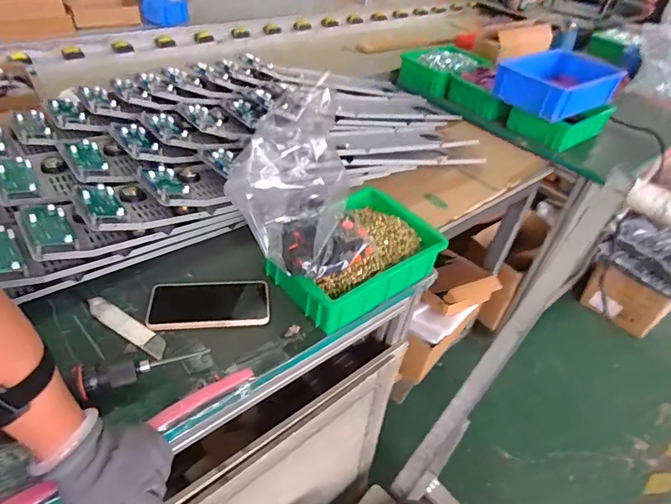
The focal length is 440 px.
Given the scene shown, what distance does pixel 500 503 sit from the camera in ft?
3.804

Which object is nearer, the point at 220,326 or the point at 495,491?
the point at 220,326

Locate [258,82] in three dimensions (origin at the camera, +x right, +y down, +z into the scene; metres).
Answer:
(-0.170, -0.376, 0.965)

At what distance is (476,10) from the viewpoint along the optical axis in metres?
2.435

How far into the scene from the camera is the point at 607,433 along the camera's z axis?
53.89 inches

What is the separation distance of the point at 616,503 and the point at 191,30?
1.890 metres

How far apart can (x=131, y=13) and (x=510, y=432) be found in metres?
1.803

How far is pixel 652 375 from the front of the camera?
1524mm

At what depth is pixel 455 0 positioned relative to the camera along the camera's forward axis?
93.98 inches

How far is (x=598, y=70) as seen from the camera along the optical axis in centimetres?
114.9

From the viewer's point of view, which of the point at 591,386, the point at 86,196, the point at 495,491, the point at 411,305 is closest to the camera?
the point at 86,196

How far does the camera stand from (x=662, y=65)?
4.814 feet

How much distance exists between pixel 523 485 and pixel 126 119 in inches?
50.90

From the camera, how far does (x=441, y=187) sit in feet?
3.233

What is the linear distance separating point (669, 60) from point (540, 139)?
765mm

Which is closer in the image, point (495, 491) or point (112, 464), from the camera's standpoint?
point (112, 464)

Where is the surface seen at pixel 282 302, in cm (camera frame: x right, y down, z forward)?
(-7.6, 7.2, 62.7)

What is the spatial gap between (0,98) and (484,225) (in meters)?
1.388

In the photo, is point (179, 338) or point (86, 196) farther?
point (86, 196)

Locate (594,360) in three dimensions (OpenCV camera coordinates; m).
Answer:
(0.901, 0.376, 1.538)

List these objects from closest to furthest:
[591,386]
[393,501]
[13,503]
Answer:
[13,503] < [393,501] < [591,386]

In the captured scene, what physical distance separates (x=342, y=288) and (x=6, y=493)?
398 millimetres

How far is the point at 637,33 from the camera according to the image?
1729 mm
